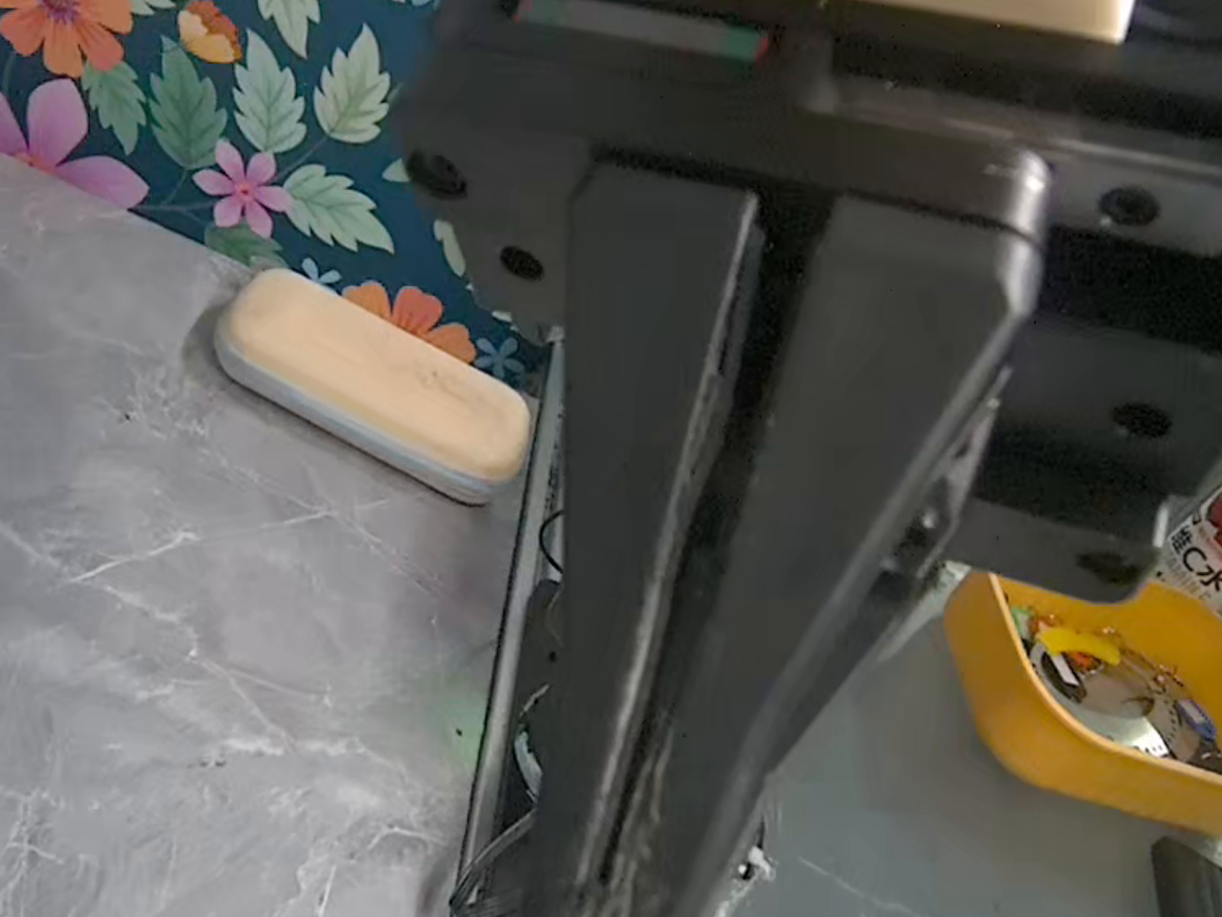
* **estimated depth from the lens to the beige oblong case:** 60 centimetres
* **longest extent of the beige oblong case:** 18 centimetres
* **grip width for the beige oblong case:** 7 centimetres
